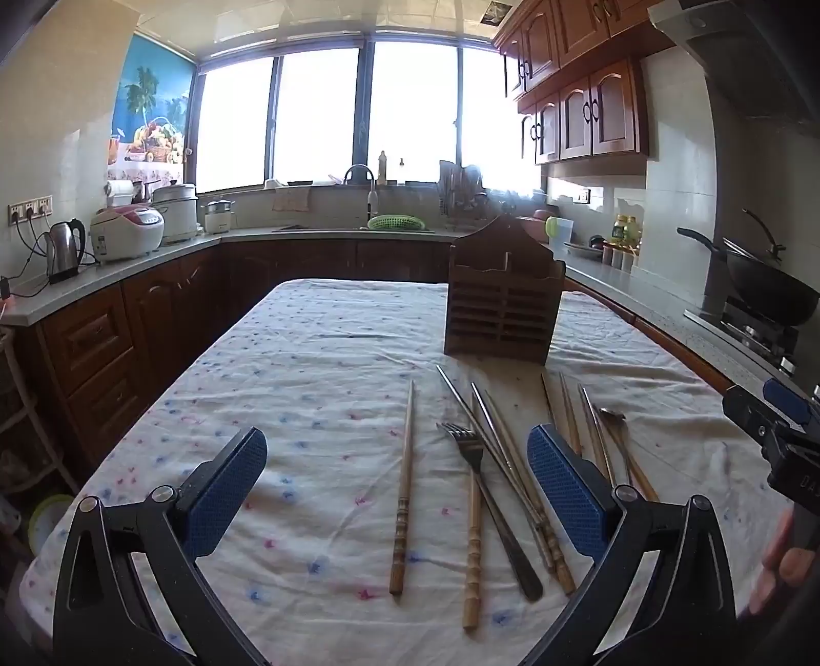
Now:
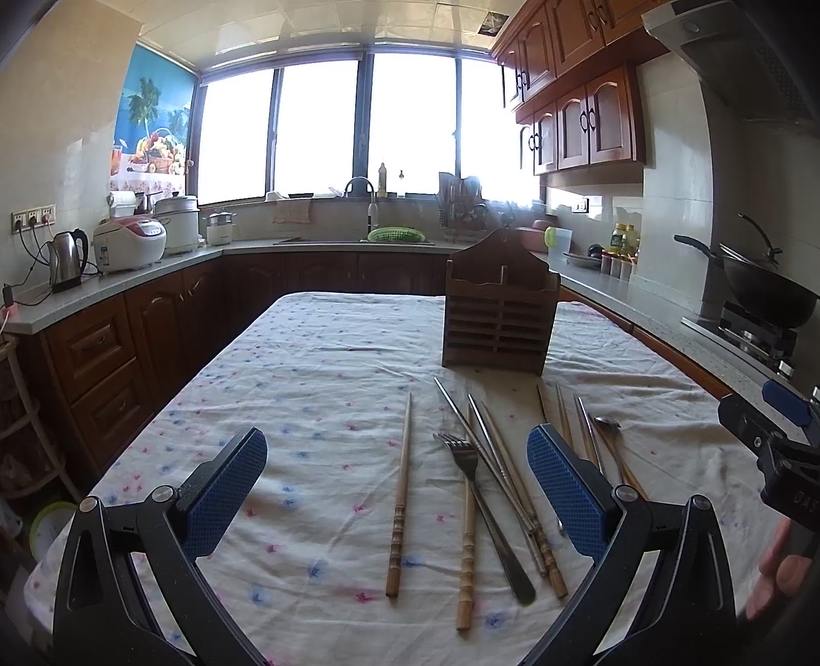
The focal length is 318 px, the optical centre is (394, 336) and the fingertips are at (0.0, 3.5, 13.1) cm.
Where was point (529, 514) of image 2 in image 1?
[536, 506]
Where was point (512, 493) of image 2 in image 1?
[518, 484]
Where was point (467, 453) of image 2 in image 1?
[472, 443]
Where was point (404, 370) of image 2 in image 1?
[405, 358]
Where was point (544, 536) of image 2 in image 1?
[551, 529]
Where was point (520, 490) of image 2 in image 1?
[526, 482]
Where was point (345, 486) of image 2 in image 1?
[346, 478]
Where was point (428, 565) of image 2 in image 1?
[432, 561]
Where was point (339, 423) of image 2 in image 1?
[339, 412]
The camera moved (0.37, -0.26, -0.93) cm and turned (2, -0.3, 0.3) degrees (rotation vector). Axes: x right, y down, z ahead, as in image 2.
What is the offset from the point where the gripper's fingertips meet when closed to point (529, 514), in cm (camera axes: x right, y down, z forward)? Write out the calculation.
Match in image 1: (536, 506)
Lens distortion: large, but it mostly cancels out here
Without the rotation = (536, 506) rotated by (-2, 0.3, -0.3) degrees = (542, 520)
Disparity in x = 542 − 529 = 13 px
Pixels from centre = 542 − 394 = 148 px
Depth = (focal length × move right − pixels from centre × move ahead) ÷ disparity = (318 × 0.37 − 148 × (-0.93)) ÷ 13 = (117.66 − (-137.64)) ÷ 13 = 255.3 ÷ 13 = 19.6 cm
Right of the camera ≈ 10.1 cm
Down from the camera ≈ 13.4 cm
From the fingertips = (right, down, depth) − fingertips = (10.1, 13.4, 19.6) − (0.0, 3.5, 13.1) = (10.1, 9.9, 6.5) cm
Between the fingers? no
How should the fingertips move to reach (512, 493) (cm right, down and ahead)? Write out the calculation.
Match in image 1: (518, 484)
Lens distortion: large, but it mostly cancels out here
Without the rotation = (518, 484) rotated by (-2, 0.3, -0.3) degrees = (523, 497)
Disparity in x = 523 − 512 = 11 px
Pixels from centre = 523 − 394 = 129 px
Depth = (focal length × move right − pixels from centre × move ahead) ÷ disparity = (318 × 0.37 − 129 × (-0.93)) ÷ 11 = (117.66 − (-119.97)) ÷ 11 = 237.63 ÷ 11 = 21.6 cm
Right of the camera ≈ 9.3 cm
Down from the camera ≈ 12.4 cm
From the fingertips = (right, down, depth) − fingertips = (9.3, 12.4, 21.6) − (0.0, 3.5, 13.1) = (9.3, 8.9, 8.5) cm
Between the fingers? no
